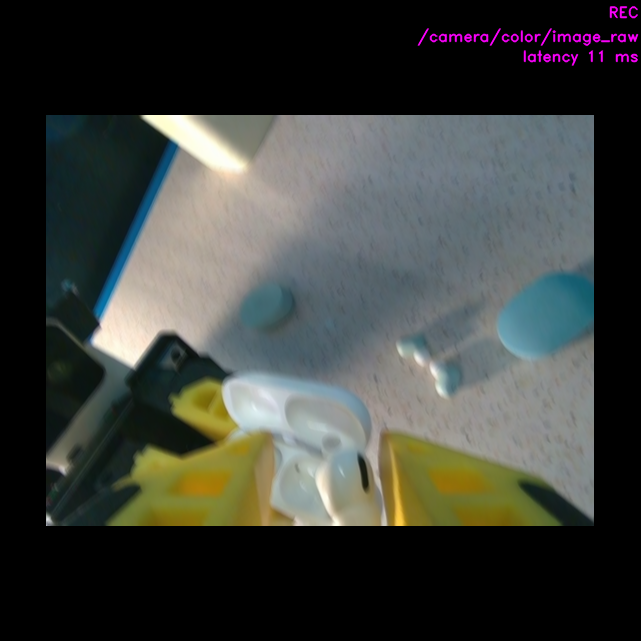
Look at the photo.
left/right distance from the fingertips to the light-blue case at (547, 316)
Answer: Looks like 13.7 centimeters to the right.
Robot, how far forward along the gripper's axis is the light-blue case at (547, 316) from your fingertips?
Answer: Looks like 11.7 centimeters.
